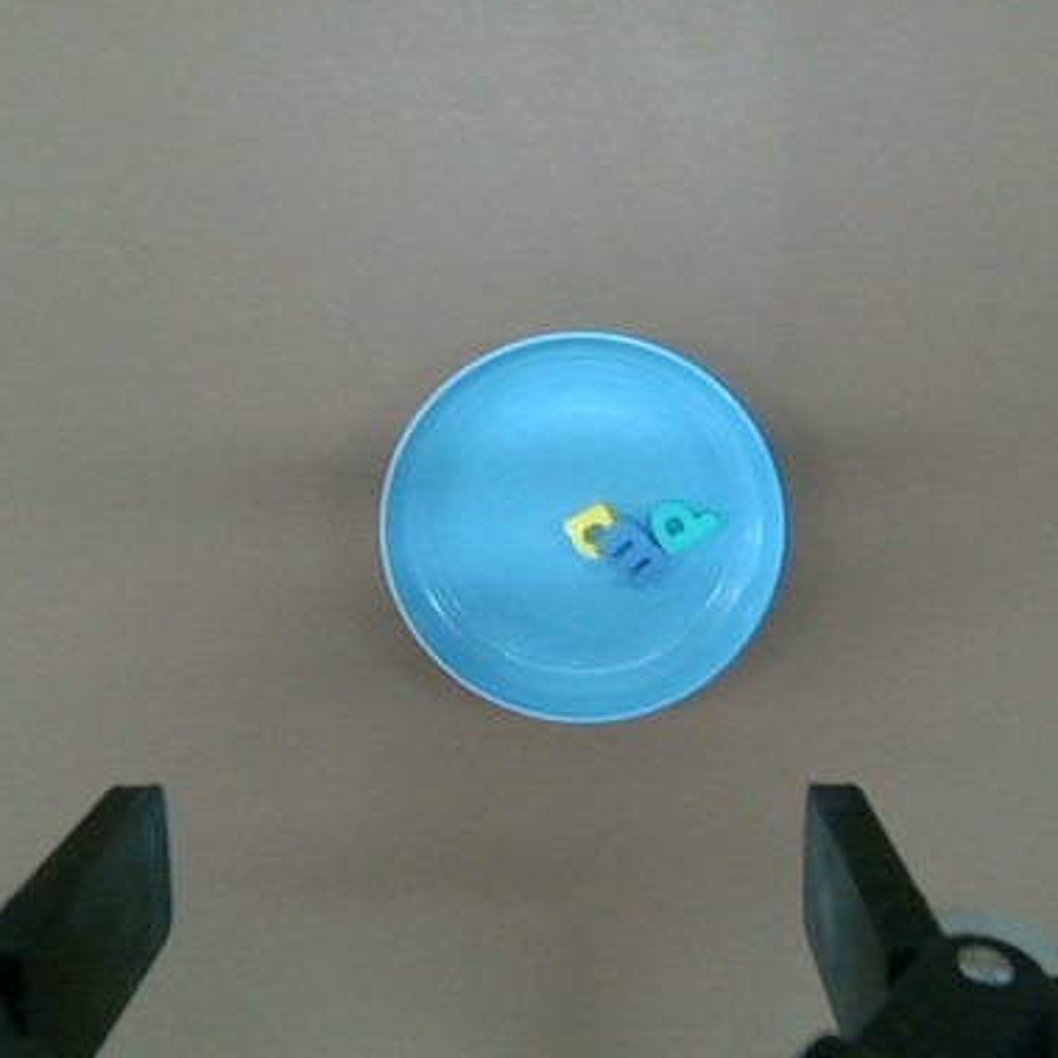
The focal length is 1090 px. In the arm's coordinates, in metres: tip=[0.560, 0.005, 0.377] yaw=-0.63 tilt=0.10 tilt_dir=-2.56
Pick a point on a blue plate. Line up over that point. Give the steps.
Blue plate: pixel (565, 422)
Spot straight below the gripper: (566, 385)
Gap right in the picture ≈ -0.001 m
Gap up in the picture ≈ -0.019 m
Picture right, in the arm's axes = (cos(yaw), sin(yaw)) = (cos(-0.63), sin(-0.63)) = (0.808, -0.589)
Picture up, in the arm's axes = (-sin(yaw), cos(yaw)) = (0.589, 0.808)
Move = gap right × picture right + gap up × picture up = -0.001 × (0.808, -0.589) + (-0.019) × (0.589, 0.808) = (-0.012, -0.015) m
New position = tip + move = (0.560, 0.005) + (-0.012, -0.015) = (0.548, -0.010) m
Distance to move = √((-0.012)² + (-0.015)²) = 0.019 m
Lined up before moving (within 0.02 m)? 0.019 < 0.02, so yes
